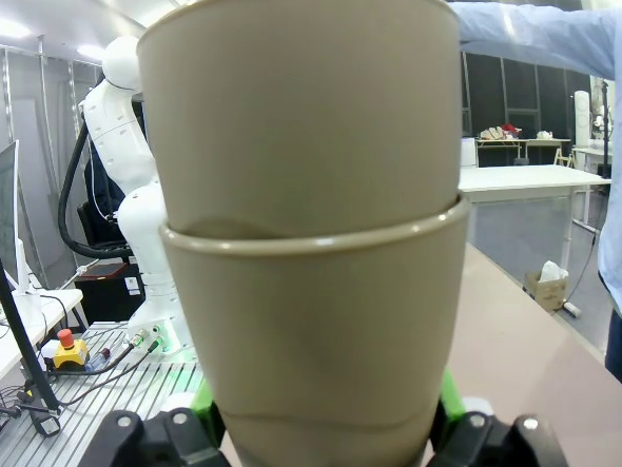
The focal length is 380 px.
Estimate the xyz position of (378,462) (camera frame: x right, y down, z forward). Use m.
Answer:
(0.018, 0.060, 0.085)

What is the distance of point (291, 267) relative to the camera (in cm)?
6.3

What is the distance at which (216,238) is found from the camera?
0.068 meters

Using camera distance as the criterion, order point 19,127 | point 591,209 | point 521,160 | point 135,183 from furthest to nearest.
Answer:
1. point 521,160
2. point 591,209
3. point 19,127
4. point 135,183

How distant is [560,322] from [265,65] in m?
2.516

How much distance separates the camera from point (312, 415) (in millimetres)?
77

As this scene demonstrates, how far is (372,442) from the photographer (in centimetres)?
8.1

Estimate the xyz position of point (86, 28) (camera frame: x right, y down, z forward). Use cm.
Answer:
(-244.4, -227.7, 319.1)

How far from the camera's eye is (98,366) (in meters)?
0.773

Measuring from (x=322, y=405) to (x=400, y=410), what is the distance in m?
0.020

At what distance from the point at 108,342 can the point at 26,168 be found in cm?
341.7

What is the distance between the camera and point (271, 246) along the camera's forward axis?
0.208 ft

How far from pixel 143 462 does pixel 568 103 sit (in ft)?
25.600

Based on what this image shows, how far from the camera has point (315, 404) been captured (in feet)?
0.248

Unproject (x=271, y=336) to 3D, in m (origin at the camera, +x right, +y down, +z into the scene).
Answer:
(-0.008, 0.020, 0.070)

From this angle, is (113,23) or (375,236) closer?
(375,236)

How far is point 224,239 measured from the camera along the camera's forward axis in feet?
0.221

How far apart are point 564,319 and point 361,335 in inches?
98.97

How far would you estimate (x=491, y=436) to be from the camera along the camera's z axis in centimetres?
8.3

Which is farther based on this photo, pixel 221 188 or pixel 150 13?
pixel 150 13

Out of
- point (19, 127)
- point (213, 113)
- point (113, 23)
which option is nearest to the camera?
point (213, 113)

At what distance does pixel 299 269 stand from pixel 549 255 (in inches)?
139.78
